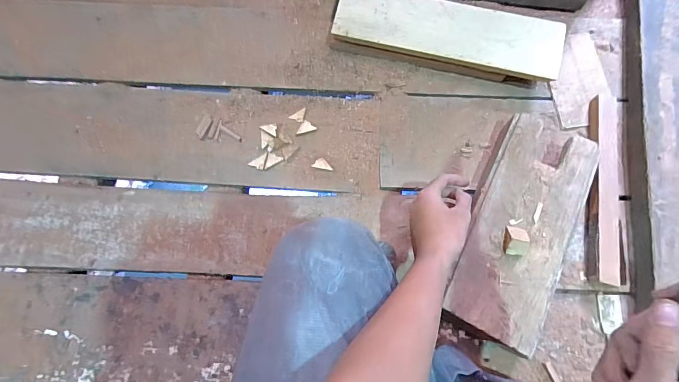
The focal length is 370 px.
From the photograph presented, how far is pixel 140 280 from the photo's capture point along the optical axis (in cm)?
56.8

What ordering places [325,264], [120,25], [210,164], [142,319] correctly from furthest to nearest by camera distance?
[120,25] > [210,164] > [142,319] > [325,264]

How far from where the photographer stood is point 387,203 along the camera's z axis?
2.011 ft

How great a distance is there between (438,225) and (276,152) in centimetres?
33.1

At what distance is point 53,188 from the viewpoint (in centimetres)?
64.1

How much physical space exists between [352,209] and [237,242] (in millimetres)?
195

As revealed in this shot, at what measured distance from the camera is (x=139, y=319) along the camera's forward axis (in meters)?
0.550

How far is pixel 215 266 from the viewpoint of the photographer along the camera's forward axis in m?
0.582

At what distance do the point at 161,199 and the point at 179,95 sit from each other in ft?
0.671

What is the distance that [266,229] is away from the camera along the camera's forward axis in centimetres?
59.9

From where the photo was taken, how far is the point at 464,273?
513mm

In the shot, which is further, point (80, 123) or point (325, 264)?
point (80, 123)

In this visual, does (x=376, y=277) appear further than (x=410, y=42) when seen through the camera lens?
No

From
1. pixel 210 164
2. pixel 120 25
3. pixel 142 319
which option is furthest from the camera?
pixel 120 25

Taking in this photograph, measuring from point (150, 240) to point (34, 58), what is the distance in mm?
462

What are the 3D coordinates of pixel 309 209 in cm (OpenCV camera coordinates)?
(-5.0, 3.1, 60.9)

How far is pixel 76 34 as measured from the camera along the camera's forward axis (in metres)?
0.726

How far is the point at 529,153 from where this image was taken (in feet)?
1.884

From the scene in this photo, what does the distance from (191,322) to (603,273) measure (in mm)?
627

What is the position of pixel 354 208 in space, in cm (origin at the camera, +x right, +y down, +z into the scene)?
(2.5, 2.9, 61.1)

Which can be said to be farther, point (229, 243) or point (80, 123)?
point (80, 123)

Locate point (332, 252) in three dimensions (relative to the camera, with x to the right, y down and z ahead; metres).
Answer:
(-0.007, 0.059, 0.350)

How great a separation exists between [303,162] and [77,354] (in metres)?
0.443
